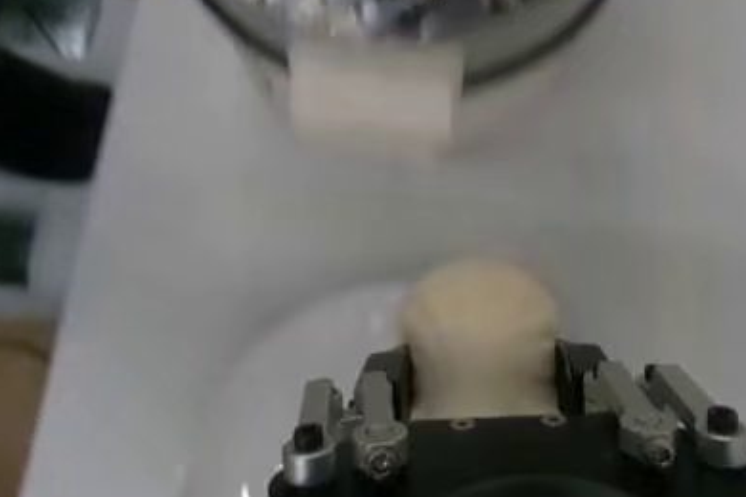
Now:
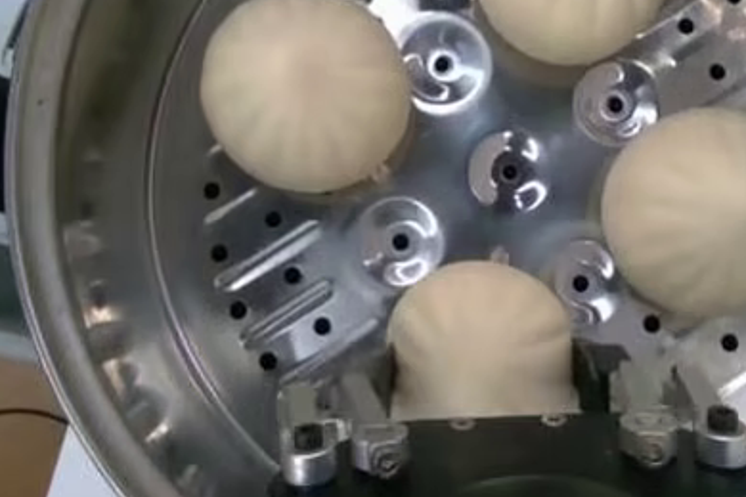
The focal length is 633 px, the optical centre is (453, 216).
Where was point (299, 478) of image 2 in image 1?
on the gripper
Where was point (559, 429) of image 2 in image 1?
on the gripper
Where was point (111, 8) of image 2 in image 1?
out of view
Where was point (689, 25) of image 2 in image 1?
out of view
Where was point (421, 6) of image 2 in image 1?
out of view
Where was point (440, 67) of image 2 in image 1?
out of view
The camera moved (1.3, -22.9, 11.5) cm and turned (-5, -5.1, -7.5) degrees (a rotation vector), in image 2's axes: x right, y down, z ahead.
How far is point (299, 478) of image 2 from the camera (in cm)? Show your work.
In image 1: it moves with the camera, so can't triangulate
Estimated depth ≈ 14.0 cm
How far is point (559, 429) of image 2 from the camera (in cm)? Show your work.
In image 1: it moves with the camera, so can't triangulate
Estimated depth ≈ 15.8 cm
